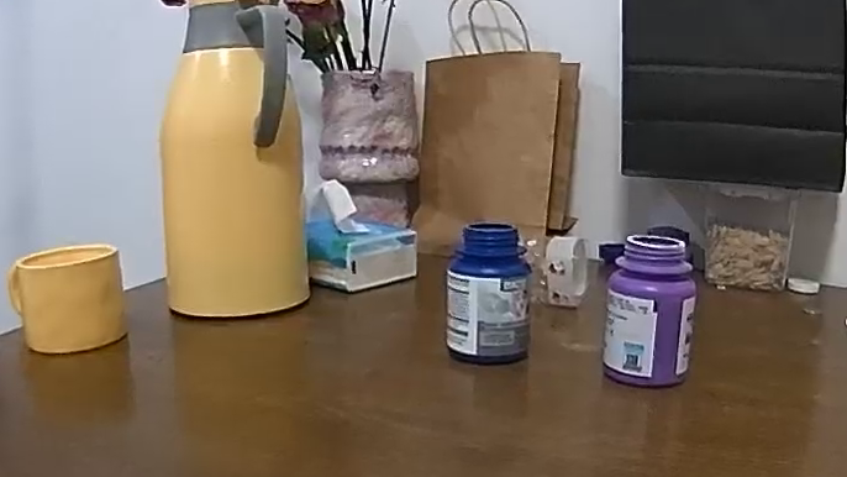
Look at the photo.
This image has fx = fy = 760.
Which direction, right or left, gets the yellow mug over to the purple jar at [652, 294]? right
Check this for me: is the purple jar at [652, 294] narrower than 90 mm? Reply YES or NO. YES
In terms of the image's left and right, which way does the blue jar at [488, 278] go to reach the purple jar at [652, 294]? right
